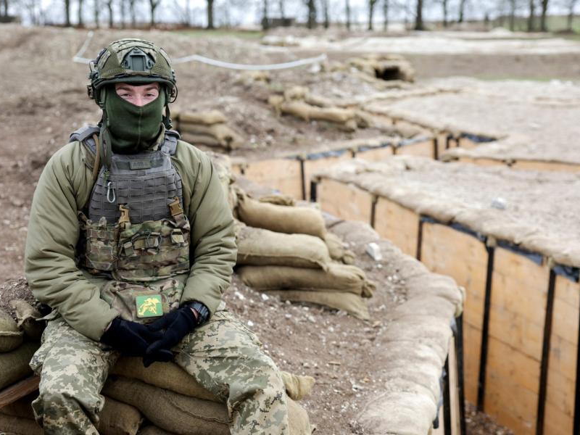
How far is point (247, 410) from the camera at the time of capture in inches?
95.1

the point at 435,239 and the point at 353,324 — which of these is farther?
the point at 435,239

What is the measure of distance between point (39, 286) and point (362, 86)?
14.9m

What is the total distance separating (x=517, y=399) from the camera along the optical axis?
19.7ft

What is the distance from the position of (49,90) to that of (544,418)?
36.4 ft

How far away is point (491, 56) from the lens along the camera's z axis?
2577 cm

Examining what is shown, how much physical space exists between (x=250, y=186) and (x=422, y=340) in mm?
3087

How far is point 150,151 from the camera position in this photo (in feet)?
9.01

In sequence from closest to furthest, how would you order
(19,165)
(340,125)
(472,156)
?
1. (19,165)
2. (472,156)
3. (340,125)

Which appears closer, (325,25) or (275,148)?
(275,148)

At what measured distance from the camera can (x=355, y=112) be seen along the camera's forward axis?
12.7m

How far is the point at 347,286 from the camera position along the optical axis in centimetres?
471

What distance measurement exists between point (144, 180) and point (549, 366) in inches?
167

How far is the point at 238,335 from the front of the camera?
8.70 ft

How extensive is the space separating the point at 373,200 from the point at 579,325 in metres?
3.10

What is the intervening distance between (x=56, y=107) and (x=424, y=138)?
6635 millimetres

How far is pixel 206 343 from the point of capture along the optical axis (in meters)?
2.61

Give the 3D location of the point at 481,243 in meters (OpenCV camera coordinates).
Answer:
(1.79, 0.25, 6.17)

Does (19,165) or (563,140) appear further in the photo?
(563,140)

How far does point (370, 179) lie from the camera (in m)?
8.13

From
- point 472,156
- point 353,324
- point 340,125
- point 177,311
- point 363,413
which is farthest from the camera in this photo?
point 340,125

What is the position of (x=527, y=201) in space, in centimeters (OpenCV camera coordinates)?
(267, -18, 742)

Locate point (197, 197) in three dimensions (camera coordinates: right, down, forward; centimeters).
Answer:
(-40, -9, 282)
